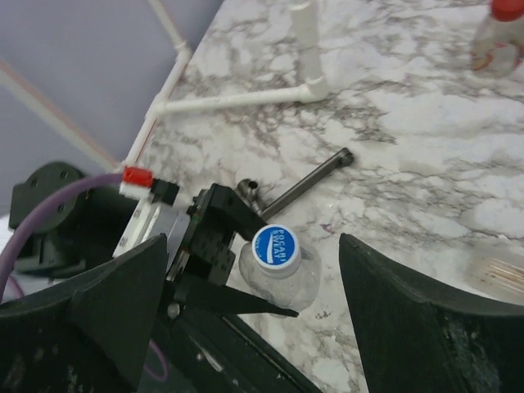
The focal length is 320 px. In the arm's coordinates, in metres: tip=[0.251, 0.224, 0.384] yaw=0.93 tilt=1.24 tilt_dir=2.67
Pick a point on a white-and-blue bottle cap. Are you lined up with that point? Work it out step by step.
White-and-blue bottle cap: pixel (275, 246)
Where the gripper would land if it went straight down: (296, 255)
Gap right in the image ≈ -0.013 m
Gap up in the image ≈ 0.007 m
Image right, in the arm's axes = (cos(yaw), sin(yaw)) = (cos(0.93), sin(0.93)) = (0.598, 0.802)
Image up, in the arm's axes = (-sin(yaw), cos(yaw)) = (-0.802, 0.598)
Move = gap right * image right + gap up * image up = -0.013 * (0.598, 0.802) + 0.007 * (-0.802, 0.598) = (-0.013, -0.006) m
New position = tip + move = (0.251, 0.224) + (-0.013, -0.006) = (0.238, 0.218) m
Distance to move = sqrt((-0.013)^2 + (-0.006)^2) = 0.014 m
Lined up (within 0.02 m)? 0.014 < 0.02, so yes
